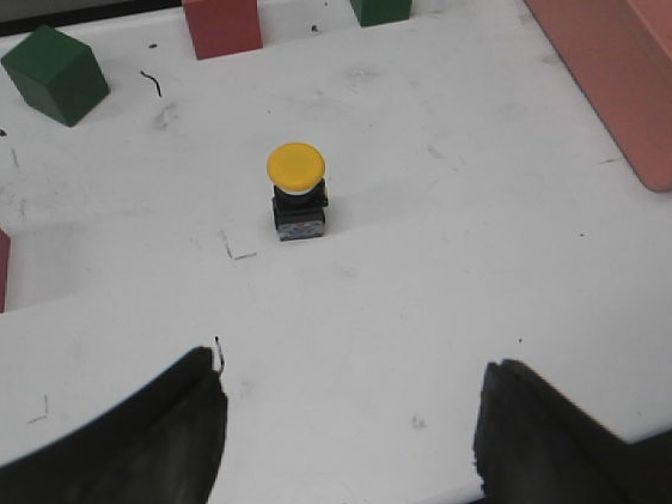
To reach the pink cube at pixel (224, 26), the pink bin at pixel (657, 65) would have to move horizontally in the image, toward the left.
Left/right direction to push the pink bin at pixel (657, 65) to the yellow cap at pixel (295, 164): left.
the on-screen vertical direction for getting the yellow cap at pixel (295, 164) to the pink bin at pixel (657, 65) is up
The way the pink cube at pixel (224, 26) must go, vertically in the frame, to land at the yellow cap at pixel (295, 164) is down.
